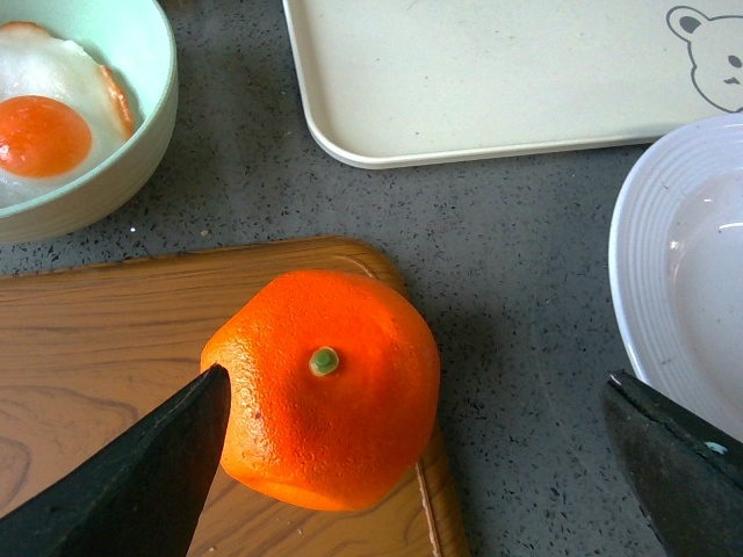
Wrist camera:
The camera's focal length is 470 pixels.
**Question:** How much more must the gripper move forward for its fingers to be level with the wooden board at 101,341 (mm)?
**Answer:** Around 63mm forward.

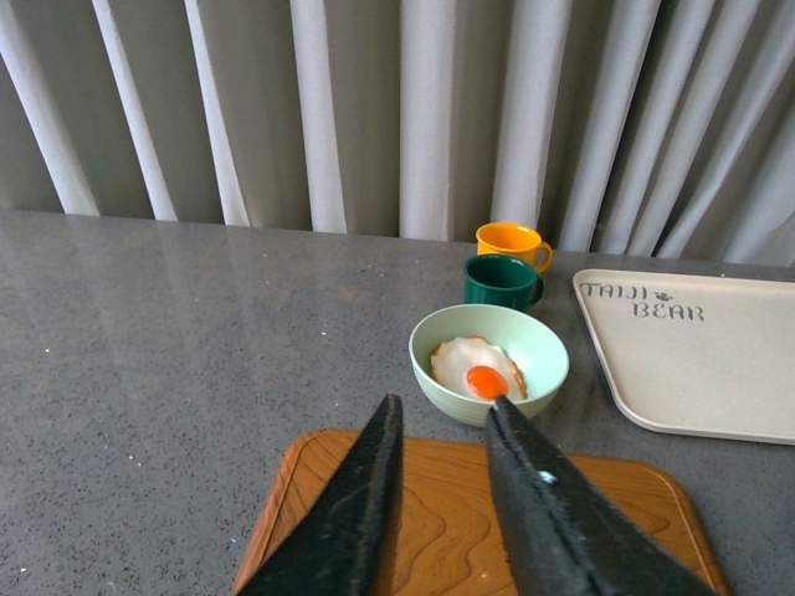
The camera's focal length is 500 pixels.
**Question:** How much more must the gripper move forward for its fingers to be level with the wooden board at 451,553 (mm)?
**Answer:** Around 109mm forward.

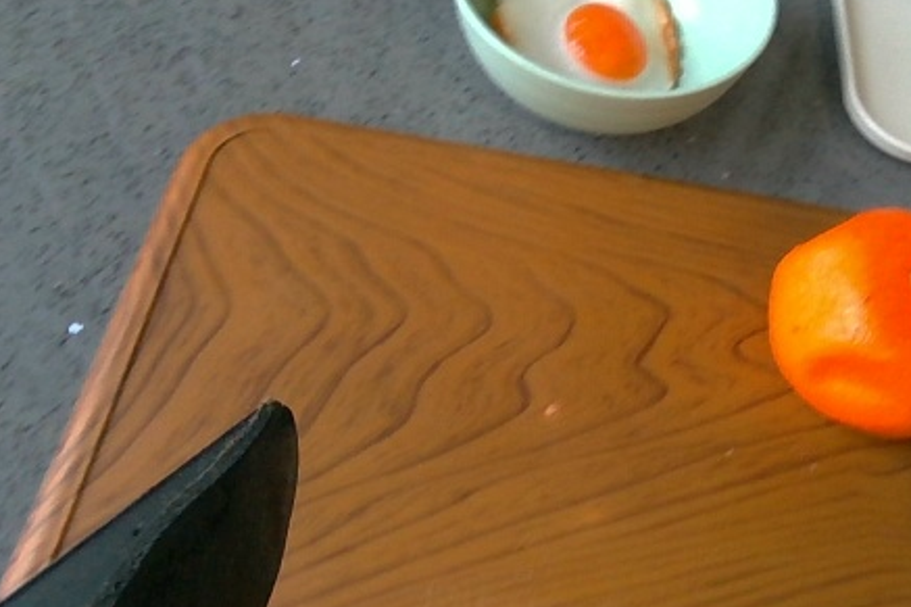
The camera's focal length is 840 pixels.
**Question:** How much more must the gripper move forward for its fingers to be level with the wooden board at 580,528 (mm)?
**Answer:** Around 104mm forward.

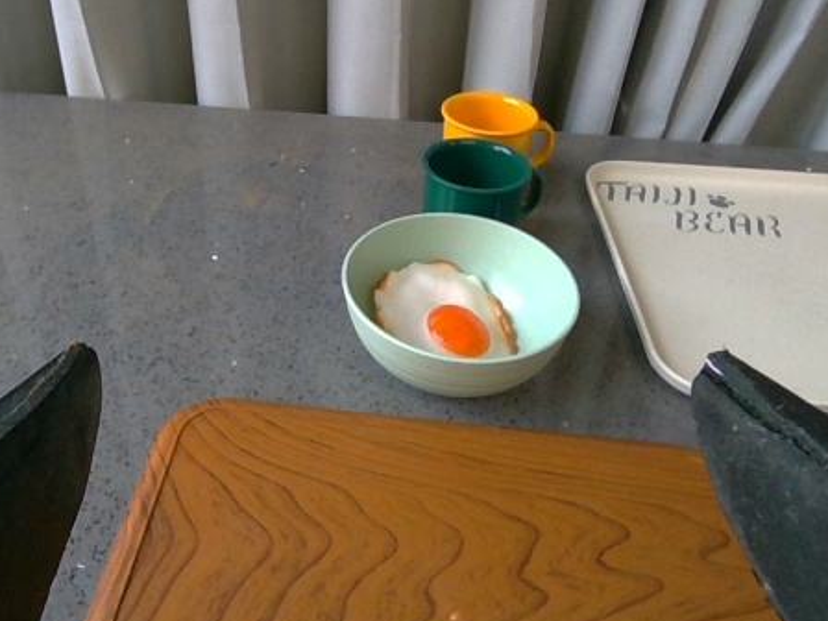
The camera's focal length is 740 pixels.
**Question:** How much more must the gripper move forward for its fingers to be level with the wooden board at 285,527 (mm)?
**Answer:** Around 135mm forward.

